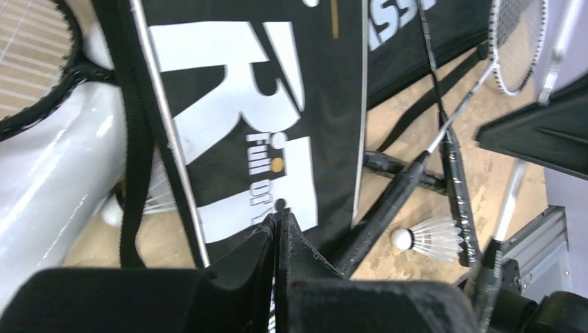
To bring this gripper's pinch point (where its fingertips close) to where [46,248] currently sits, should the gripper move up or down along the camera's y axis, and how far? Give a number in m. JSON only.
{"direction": "down", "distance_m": 0.022}

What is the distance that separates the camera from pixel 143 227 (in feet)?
0.820

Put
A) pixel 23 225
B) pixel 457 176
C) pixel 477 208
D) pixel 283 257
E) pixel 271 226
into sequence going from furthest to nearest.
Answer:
pixel 477 208, pixel 457 176, pixel 23 225, pixel 271 226, pixel 283 257

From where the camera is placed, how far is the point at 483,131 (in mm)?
224

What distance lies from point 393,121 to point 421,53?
100 mm

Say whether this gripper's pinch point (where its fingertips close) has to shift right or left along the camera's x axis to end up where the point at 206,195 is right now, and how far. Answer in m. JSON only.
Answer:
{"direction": "left", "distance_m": 0.054}

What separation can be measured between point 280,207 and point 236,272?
0.165 meters

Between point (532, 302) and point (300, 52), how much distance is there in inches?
19.02

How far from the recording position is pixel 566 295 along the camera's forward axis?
397mm

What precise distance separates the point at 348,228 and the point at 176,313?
10.48 inches

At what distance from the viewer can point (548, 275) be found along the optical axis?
0.582m

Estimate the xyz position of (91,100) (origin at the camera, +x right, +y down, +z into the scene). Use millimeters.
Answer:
(-123, -41, 176)

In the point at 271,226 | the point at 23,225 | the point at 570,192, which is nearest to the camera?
the point at 271,226

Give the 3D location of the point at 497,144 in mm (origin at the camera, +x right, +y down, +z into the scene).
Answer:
(150, -19, 222)

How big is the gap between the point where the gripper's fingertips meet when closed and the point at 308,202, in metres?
0.112

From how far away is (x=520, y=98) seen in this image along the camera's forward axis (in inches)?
20.36

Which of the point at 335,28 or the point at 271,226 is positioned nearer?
the point at 271,226

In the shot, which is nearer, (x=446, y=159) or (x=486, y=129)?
(x=486, y=129)

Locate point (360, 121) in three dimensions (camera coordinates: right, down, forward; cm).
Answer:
(5.8, -4.5, 28.0)

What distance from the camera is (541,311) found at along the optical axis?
39.3cm

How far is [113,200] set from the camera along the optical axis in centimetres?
21.5

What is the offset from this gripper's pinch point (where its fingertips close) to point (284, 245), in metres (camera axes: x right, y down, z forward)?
(0.003, 0.001, -0.046)

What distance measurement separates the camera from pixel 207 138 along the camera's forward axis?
0.195 meters

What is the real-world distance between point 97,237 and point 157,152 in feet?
0.308

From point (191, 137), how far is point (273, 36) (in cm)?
9.7

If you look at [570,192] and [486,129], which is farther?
[570,192]

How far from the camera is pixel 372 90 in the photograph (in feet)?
1.141
